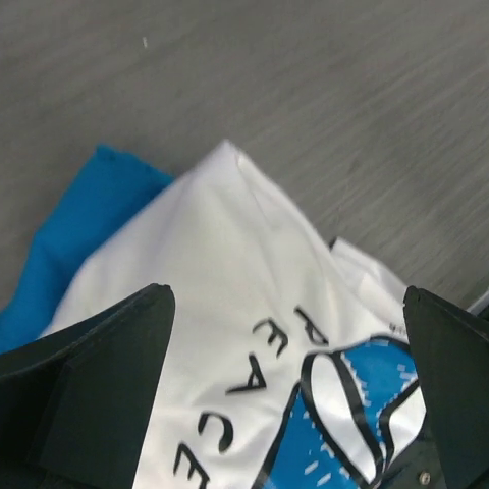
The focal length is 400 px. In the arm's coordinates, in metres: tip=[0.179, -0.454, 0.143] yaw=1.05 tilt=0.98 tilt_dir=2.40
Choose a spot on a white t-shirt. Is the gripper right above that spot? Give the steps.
White t-shirt: at (288, 391)
Spot straight below the gripper: (247, 288)
Error right in the picture ≈ 0.027 m
Error up in the picture ≈ -0.062 m
Picture right, in the arm's axes = (cos(yaw), sin(yaw)) = (cos(1.05), sin(1.05)) = (0.498, 0.867)
Picture up, in the arm's axes = (-sin(yaw), cos(yaw)) = (-0.867, 0.498)
Move = error right × picture right + error up × picture up = 0.027 × (0.498, 0.867) + (-0.062) × (-0.867, 0.498) = (0.067, -0.007) m
Target = tip + move = (0.179, -0.454) + (0.067, -0.007) = (0.246, -0.461) m
Length of the move = √(0.067² + (-0.007)²) = 0.067 m
Lined up (within 0.02 m)? 0.067 ≥ 0.02, so no
